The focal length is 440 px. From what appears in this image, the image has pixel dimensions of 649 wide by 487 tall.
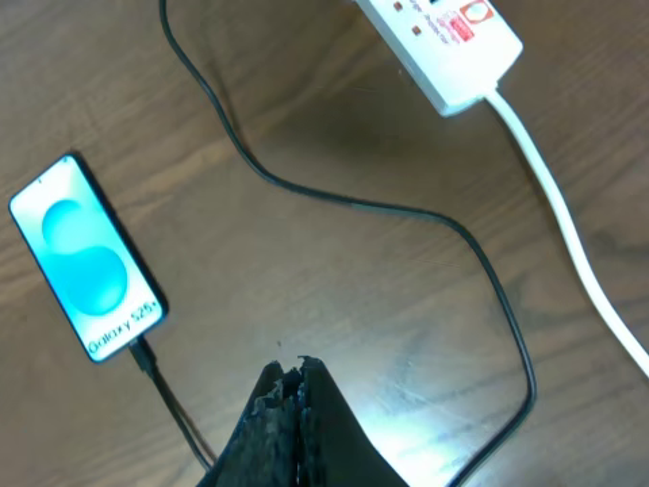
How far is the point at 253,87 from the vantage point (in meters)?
0.34

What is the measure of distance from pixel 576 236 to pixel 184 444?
30.7 centimetres

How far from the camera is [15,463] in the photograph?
328 mm

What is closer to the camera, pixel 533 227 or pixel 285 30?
pixel 533 227

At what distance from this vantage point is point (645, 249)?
0.989 ft

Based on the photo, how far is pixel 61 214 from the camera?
0.33m

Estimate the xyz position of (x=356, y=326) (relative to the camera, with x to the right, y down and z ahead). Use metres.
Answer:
(0.022, 0.059, 0.315)

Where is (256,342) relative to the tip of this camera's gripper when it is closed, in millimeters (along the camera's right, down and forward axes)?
(-41, 39, 226)

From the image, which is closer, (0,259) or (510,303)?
(510,303)

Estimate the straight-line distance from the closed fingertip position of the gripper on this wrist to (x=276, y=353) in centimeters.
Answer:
23.0

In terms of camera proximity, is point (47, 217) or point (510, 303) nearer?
point (510, 303)

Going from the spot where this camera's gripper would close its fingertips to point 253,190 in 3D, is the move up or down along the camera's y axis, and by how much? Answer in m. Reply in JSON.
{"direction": "up", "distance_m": 0.075}

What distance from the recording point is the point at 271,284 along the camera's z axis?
0.32 metres

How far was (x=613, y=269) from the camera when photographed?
0.991ft

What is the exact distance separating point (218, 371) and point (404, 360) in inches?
5.33

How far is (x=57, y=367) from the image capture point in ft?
1.09

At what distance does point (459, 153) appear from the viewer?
318 millimetres

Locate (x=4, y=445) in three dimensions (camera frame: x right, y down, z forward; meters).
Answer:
(-0.259, 0.164, 0.330)

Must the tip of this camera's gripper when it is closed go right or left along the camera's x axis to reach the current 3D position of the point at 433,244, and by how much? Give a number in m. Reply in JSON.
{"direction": "right", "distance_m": 0.084}

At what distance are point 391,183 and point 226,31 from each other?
17.9 centimetres

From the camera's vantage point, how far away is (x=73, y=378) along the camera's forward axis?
330mm

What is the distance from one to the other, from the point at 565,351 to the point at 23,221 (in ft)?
1.36

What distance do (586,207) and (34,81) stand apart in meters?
0.44

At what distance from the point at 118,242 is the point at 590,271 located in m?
0.33

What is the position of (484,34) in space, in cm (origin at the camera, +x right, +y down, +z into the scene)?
(10.4, -13.6, 29.5)
